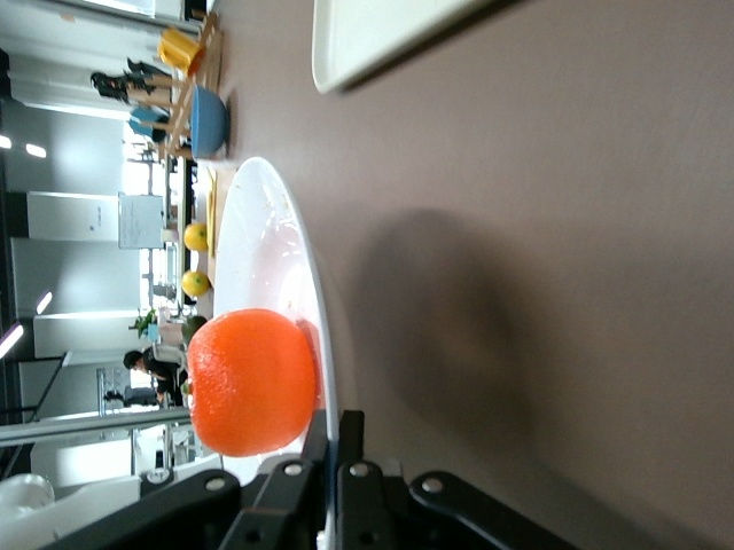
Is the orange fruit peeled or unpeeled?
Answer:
Unpeeled
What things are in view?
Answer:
An orange fruit on a white plate, a pale tray, yellow fruits, a blue bowl, a yellow cup on a rack, a whiteboard, a person and black gripper fingers are in view.
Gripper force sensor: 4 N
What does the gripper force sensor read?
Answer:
The gripper force sensor reads 4 N.
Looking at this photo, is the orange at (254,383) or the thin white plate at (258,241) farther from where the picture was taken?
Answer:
The thin white plate sits farther back.
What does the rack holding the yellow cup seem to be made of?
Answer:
Wood
